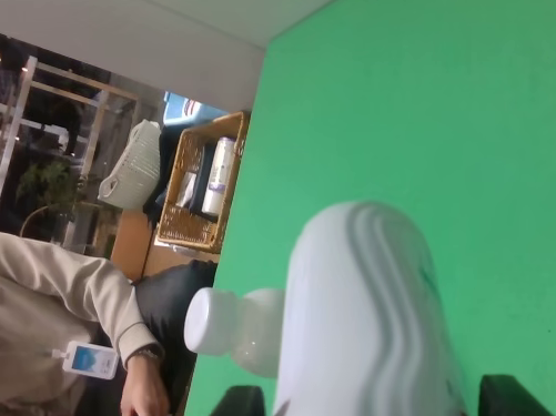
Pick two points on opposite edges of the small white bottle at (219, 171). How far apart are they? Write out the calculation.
True span: about 15.8 cm
Edge pixels: (209, 213), (229, 138)
Span in pixels = sqrt((229 - 209)^2 + (213 - 138)^2) = 78 px
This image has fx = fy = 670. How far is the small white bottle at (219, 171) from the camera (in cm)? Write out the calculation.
Distance = focal length * true span / span in pixels = 670 * 15.8 / 78 = 135.7 cm
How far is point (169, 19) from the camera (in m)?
0.85
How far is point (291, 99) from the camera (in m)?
0.76
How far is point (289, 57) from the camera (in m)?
0.80
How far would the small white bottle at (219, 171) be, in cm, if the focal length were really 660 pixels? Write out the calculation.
Distance = focal length * true span / span in pixels = 660 * 15.8 / 78 = 133.7 cm
